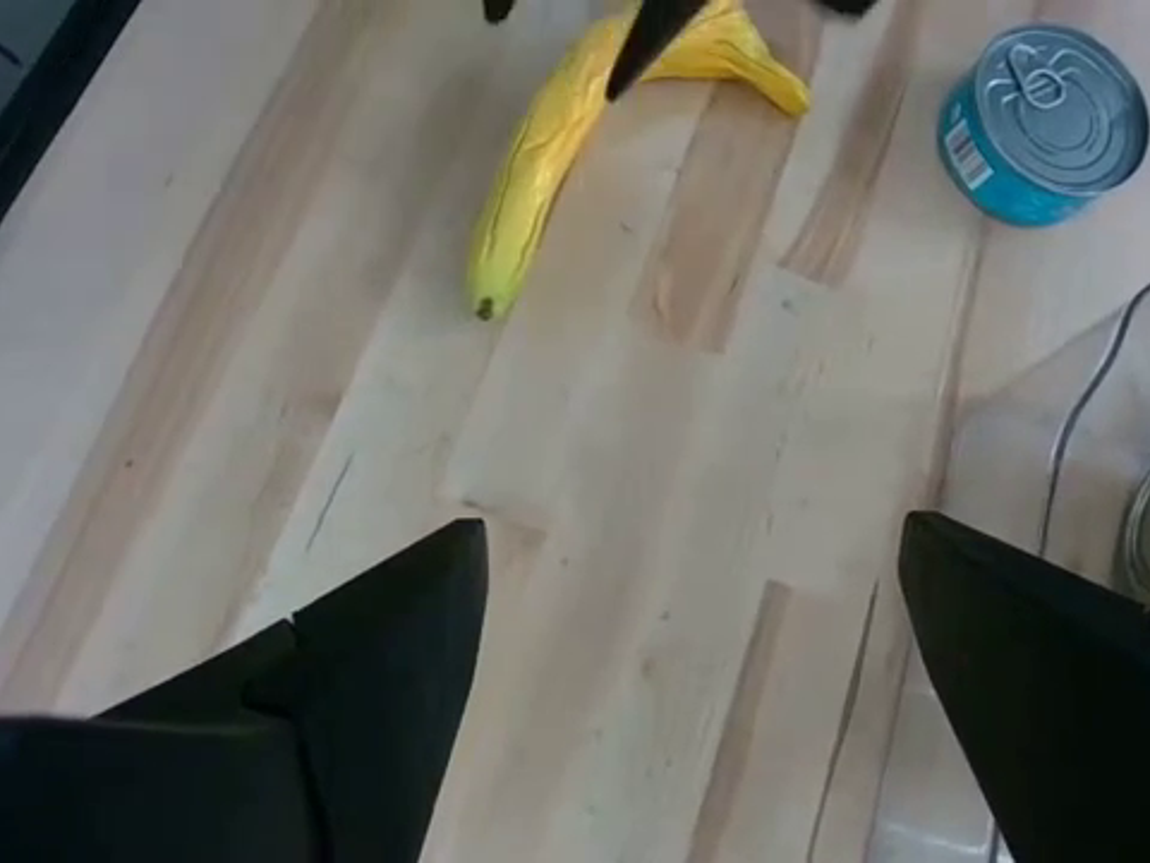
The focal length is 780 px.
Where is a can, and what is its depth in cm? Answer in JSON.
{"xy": [1043, 111], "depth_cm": 34.2}
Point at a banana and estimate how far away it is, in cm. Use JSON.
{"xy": [719, 49], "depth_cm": 33.2}
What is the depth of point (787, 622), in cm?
30.4
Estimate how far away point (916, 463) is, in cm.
32.8
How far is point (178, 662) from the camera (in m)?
0.27
